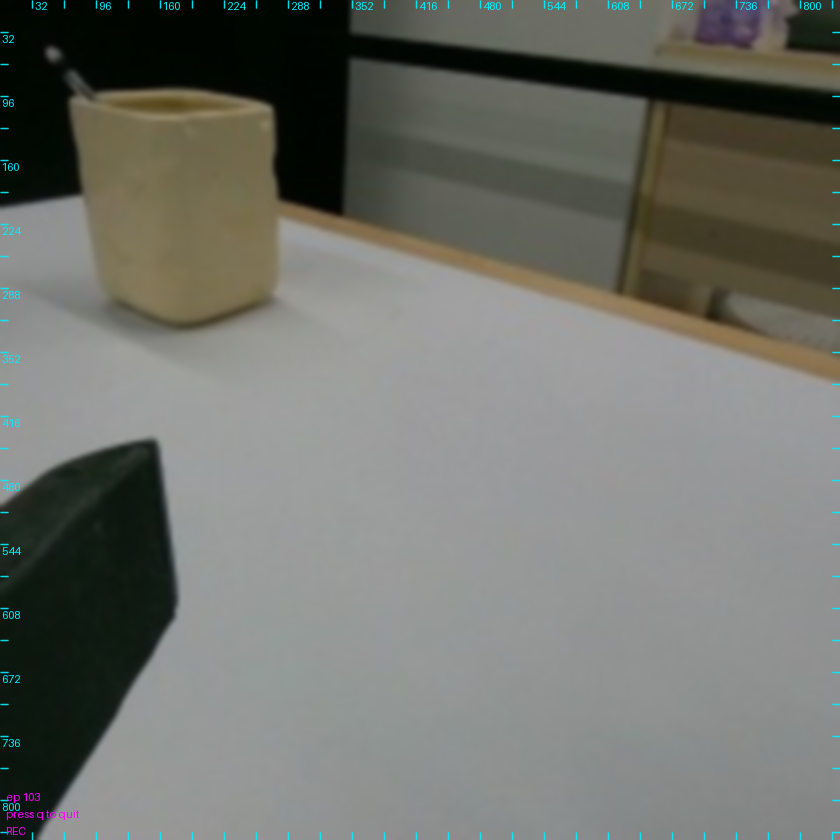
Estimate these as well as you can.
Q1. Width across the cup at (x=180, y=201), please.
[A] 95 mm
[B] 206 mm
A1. A

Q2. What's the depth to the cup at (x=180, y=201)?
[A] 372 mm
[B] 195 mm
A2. A

